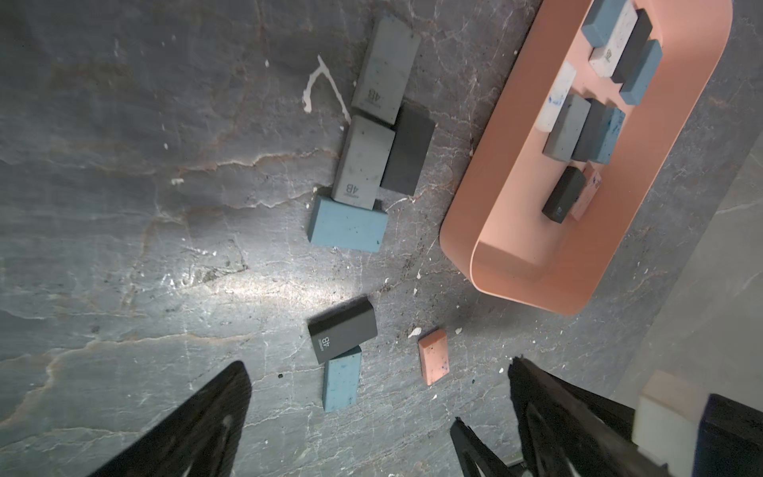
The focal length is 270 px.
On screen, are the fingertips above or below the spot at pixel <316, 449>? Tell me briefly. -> In the image, the fingertips are above the spot at pixel <316, 449>.
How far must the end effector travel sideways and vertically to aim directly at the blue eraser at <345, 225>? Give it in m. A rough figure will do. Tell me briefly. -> Jog 0.02m left and 0.02m up.
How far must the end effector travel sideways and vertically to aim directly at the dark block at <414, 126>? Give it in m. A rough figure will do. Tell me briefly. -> Jog 0.02m right and 0.07m up.
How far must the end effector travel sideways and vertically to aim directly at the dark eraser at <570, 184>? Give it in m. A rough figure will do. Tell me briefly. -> Jog 0.17m right and 0.01m up.
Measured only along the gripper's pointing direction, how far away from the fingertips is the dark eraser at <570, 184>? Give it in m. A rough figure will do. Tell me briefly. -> I'd say 0.16m.
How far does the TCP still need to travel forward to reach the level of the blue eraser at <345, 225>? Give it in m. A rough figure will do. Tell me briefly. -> Approx. 0.08m.
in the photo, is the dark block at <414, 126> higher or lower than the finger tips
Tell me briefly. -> The dark block at <414, 126> is higher in the photo.
